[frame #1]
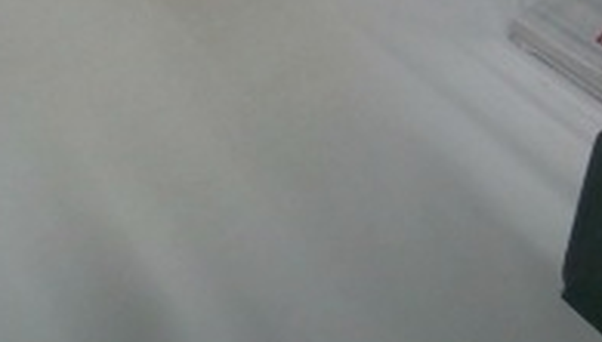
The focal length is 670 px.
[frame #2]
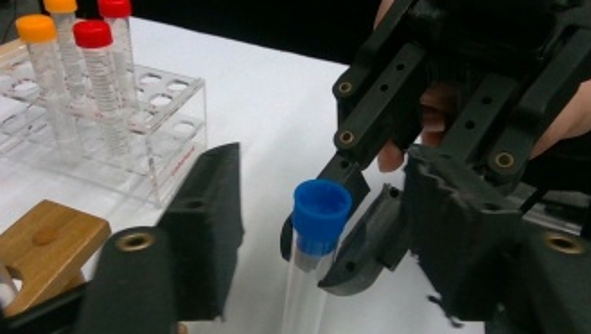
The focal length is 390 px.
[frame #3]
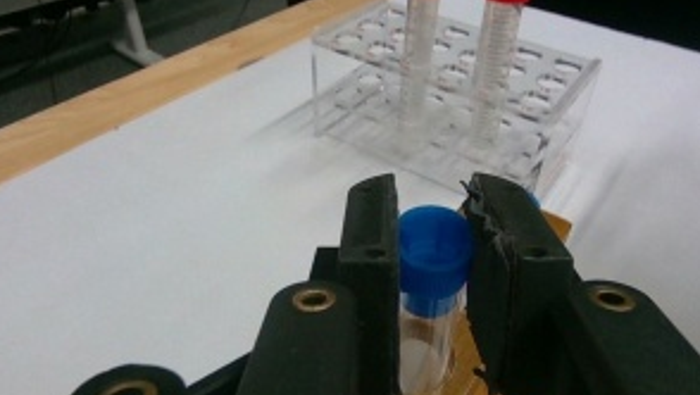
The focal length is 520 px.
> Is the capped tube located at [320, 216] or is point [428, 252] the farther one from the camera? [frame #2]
the capped tube located at [320, 216]
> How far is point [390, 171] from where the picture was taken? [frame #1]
18.3 centimeters
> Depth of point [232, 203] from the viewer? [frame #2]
9.0 centimeters
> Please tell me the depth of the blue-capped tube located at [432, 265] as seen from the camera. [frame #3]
8.9 centimeters
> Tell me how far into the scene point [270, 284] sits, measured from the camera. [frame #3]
26.2 centimeters
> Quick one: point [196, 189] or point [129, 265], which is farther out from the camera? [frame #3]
point [196, 189]
